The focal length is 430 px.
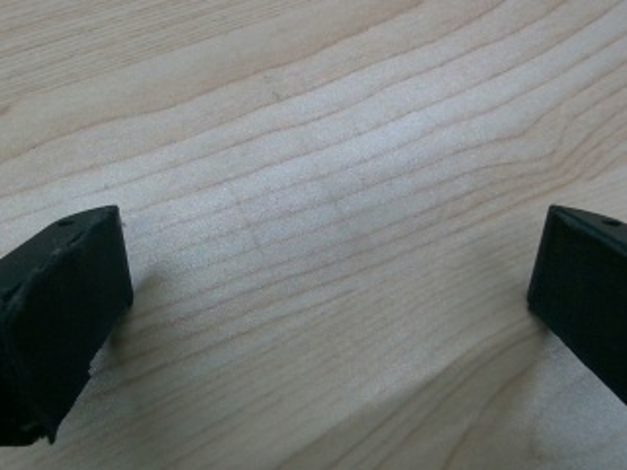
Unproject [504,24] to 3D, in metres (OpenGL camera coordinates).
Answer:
(0.059, 0.066, -0.133)

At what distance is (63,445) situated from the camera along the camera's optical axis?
0.09 m

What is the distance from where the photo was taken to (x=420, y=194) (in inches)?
4.35

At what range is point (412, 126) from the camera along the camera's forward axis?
4.64 inches

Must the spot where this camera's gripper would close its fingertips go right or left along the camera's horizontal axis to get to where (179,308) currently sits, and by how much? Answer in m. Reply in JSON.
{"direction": "left", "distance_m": 0.037}

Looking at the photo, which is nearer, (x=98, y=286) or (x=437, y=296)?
(x=98, y=286)

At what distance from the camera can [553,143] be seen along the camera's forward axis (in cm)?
11.8

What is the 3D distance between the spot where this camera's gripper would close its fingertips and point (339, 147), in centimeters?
2.6

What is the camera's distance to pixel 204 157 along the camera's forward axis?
11.2 centimetres

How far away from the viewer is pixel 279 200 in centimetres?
10.8

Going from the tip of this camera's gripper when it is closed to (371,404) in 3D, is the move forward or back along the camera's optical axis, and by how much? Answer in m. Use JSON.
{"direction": "back", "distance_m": 0.020}

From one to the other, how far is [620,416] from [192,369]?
0.09 metres

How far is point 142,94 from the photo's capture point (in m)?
0.12

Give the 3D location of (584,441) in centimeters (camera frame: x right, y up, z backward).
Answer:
(5.7, -4.4, -9.1)

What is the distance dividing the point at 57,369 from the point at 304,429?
50 mm

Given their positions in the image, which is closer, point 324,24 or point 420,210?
point 420,210

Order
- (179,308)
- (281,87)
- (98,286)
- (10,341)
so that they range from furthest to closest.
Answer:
(281,87)
(179,308)
(98,286)
(10,341)

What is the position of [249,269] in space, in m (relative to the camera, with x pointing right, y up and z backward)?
(-0.015, -0.008, -0.101)

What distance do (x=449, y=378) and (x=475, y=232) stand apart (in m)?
0.04

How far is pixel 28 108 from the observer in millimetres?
115

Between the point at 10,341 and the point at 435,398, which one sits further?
the point at 435,398

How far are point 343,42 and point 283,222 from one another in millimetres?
62

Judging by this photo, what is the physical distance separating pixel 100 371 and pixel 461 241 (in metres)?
0.09

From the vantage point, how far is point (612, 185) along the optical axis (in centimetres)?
11.4

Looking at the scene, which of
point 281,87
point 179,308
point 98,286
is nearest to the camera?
point 98,286

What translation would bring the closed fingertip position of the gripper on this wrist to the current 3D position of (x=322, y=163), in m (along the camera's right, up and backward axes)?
(-0.004, 0.021, -0.001)

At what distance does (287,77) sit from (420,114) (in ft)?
0.13
